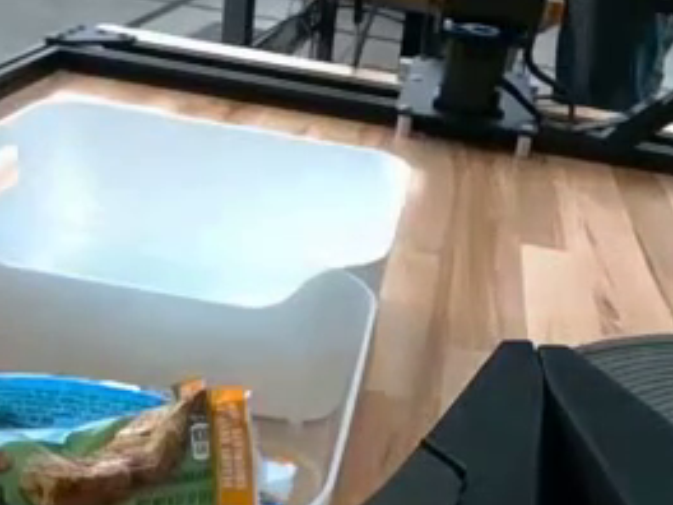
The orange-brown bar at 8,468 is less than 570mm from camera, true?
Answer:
Yes
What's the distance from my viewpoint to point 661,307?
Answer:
Approx. 496mm
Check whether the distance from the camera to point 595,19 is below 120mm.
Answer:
No
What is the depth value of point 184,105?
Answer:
Approx. 751mm
